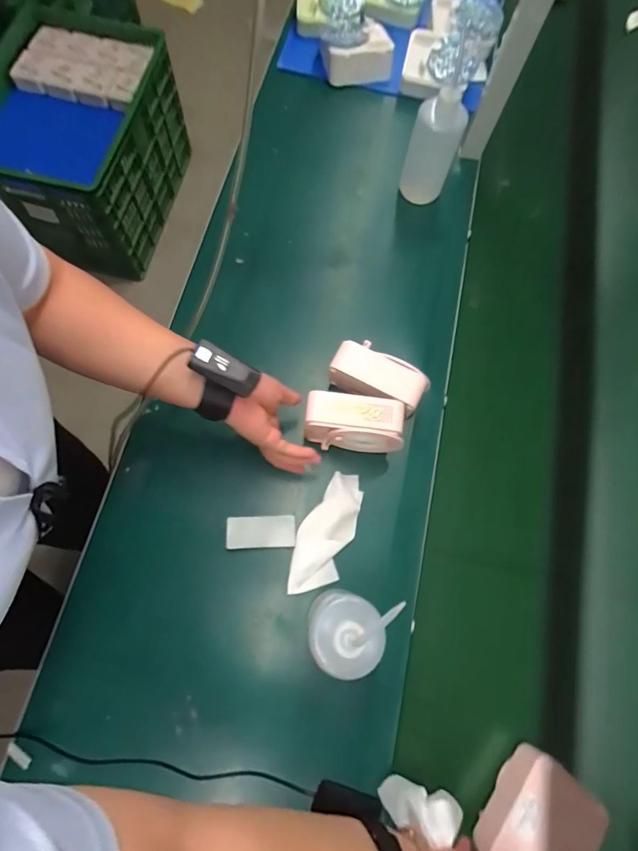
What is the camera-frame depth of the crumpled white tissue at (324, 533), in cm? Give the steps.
Edges: (338, 471), (314, 590)
Physical span across the line of sight ≈ 16.5 cm
Span in pixels = √((338 - 314)² + (590 - 471)²) = 121 px
Focal length ≈ 430 px
Depth = focal length × physical span / span in pixels = 430 × 16.5 / 121 = 58.6 cm
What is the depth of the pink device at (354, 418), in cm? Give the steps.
Edges: (304, 418), (403, 427)
Physical span across the line of sight ≈ 13.4 cm
Span in pixels = √((403 - 304)² + (427 - 418)²) = 99 px
Depth = focal length × physical span / span in pixels = 430 × 13.4 / 99 = 58.2 cm
